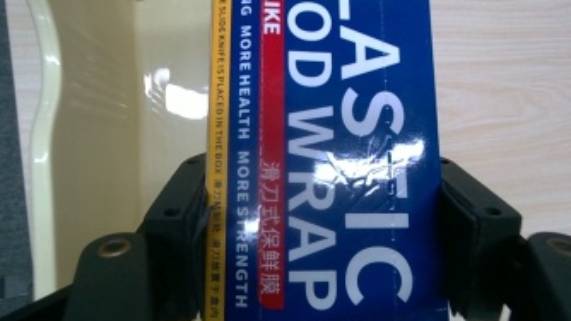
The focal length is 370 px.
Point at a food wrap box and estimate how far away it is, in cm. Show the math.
Location: (323, 274)
Edge pixels: (209, 155), (438, 155)
Size in the image = 438 − 209 = 229 px
True size ≈ 5.4 cm
Depth = focal length × true size ÷ size in the image = 370 × 5.4 ÷ 229 = 8.7 cm
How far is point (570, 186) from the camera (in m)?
0.395
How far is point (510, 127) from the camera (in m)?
0.384
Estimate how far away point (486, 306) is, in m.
0.077
